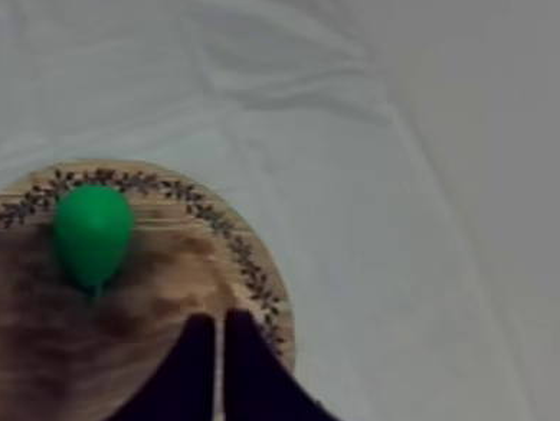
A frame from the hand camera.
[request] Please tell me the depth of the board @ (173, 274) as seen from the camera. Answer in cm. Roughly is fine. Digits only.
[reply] 47
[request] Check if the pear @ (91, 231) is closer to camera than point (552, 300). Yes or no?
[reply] Yes
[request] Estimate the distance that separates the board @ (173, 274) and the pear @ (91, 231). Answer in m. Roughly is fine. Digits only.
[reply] 0.09
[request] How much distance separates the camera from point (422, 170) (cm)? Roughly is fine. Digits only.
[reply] 61
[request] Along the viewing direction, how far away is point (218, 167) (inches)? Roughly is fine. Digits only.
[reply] 20
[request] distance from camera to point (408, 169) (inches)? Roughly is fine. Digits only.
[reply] 24
